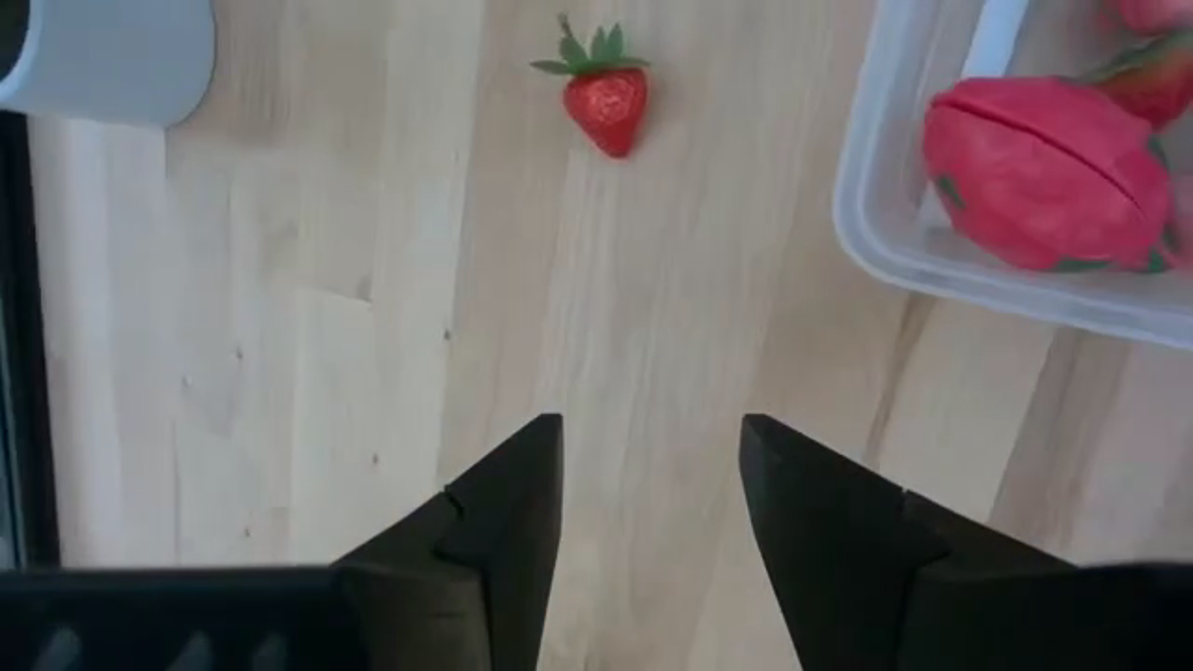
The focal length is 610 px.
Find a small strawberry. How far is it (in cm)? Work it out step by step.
Location: (606, 92)
Edge pixels: (565, 106), (631, 57)
Size in pixels = √((631 - 565)² + (106 - 57)²) = 82 px
Physical size ≈ 2.9 cm
Depth = focal length · physical size / size in pixels = 610 · 2.9 / 82 = 21.6 cm
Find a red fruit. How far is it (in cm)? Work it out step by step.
Location: (1046, 164)
Edge pixels: (1049, 79), (1049, 269)
Size in pixels = 269 - 79 = 190 px
Physical size ≈ 5.1 cm
Depth = focal length · physical size / size in pixels = 610 · 5.1 / 190 = 16.4 cm
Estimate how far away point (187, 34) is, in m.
0.28
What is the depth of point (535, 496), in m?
0.08
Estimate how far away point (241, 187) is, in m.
0.31
